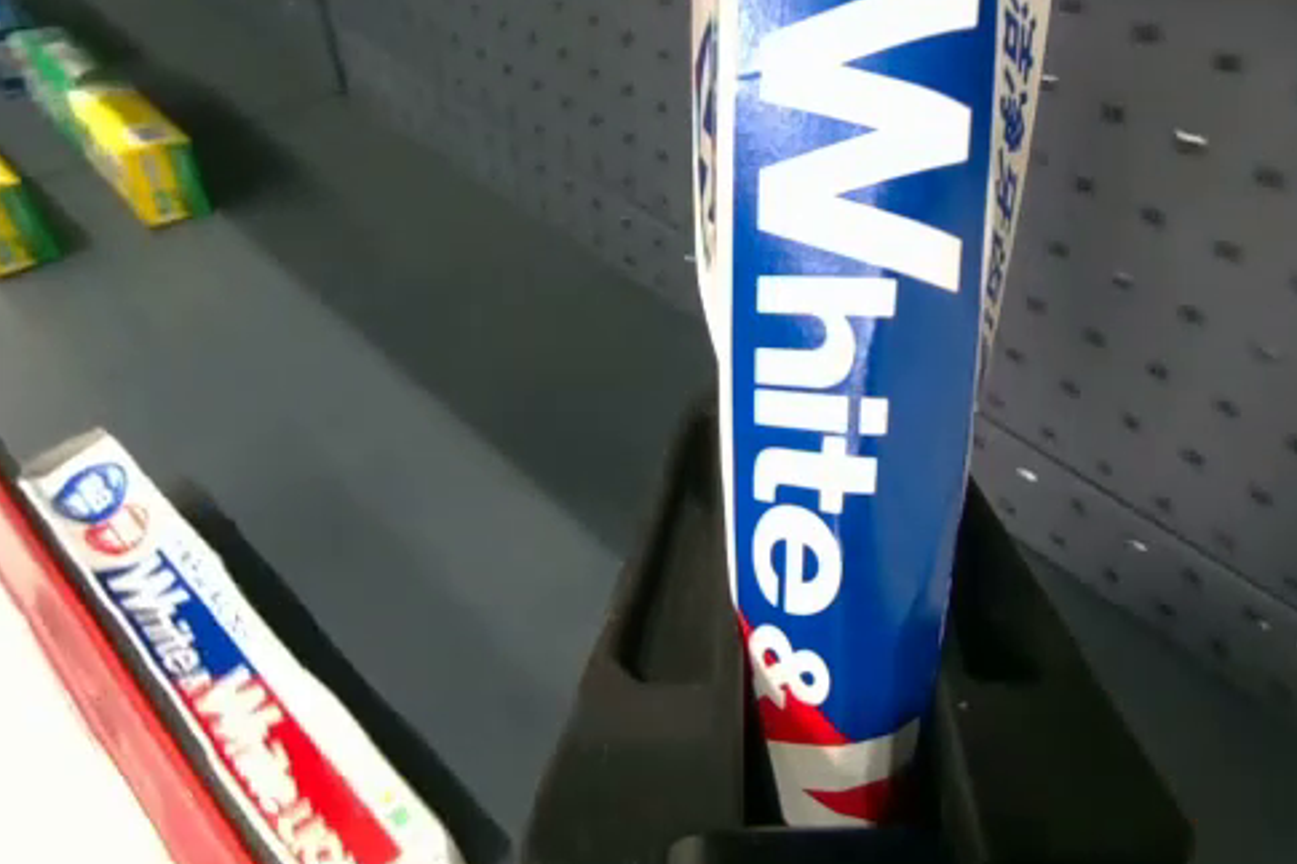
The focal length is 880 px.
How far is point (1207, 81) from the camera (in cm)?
23.4
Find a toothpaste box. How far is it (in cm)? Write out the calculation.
Pixel: (121, 132)
Edge pixels: (84, 148), (142, 96)
Size in the image = √((142 - 84)² + (148 - 96)²) = 78 px
Actual size ≈ 4.1 cm
Distance from the camera = focal length · actual size / size in the image = 880 · 4.1 / 78 = 46.3 cm
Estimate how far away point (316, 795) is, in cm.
24.1
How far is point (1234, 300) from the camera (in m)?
0.26
